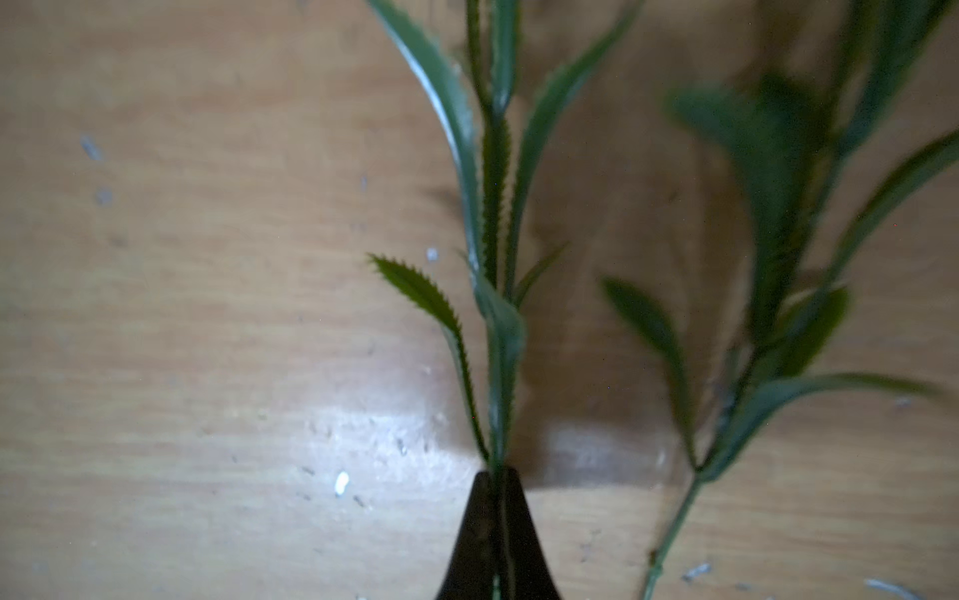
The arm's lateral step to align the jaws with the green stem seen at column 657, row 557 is 0.050 metres to the right.
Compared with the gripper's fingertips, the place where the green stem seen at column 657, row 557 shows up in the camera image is lower.
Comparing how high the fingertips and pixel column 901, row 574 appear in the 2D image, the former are higher.
